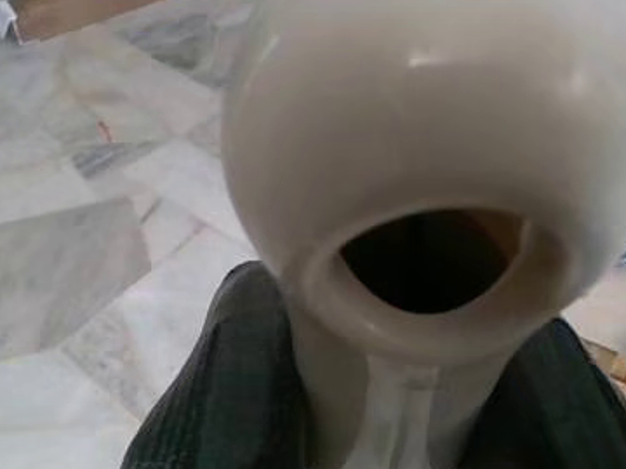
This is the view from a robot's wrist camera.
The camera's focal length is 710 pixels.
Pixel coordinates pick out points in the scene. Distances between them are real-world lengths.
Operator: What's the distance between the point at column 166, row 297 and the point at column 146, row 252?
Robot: 108mm
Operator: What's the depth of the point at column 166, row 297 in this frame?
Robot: 1064mm
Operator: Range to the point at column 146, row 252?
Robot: 1137mm
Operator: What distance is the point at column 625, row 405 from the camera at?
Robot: 72mm
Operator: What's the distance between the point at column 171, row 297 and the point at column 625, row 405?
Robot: 1024mm
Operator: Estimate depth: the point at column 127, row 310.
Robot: 1053mm
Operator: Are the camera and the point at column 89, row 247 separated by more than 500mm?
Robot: yes
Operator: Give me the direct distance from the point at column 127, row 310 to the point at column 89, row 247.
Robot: 165mm
